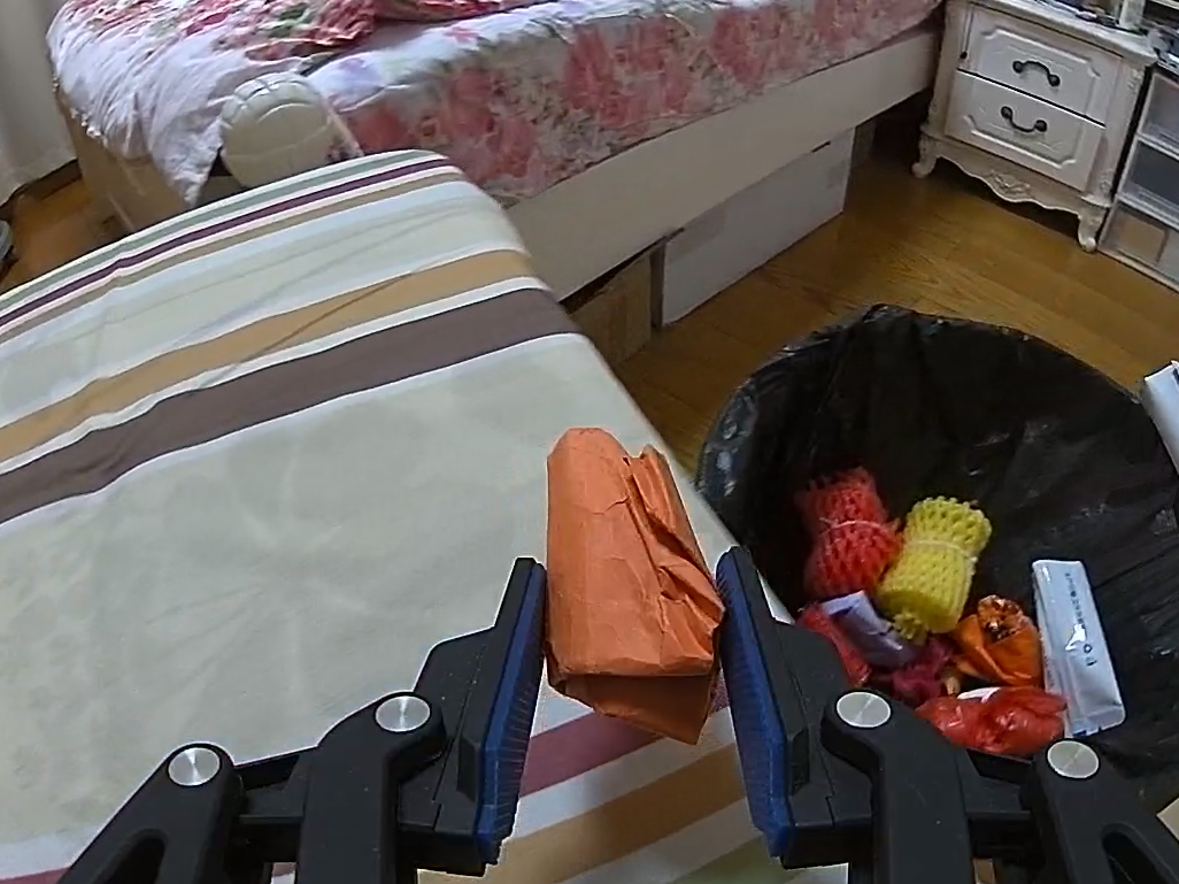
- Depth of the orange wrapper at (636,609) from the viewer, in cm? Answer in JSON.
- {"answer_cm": 10.2}
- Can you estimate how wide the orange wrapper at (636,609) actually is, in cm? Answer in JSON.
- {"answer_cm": 2.6}
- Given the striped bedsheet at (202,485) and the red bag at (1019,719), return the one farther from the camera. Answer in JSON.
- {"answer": "red bag"}
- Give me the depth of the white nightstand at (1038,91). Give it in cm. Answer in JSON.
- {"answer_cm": 134.6}
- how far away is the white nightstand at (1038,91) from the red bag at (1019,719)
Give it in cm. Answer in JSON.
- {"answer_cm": 162.1}
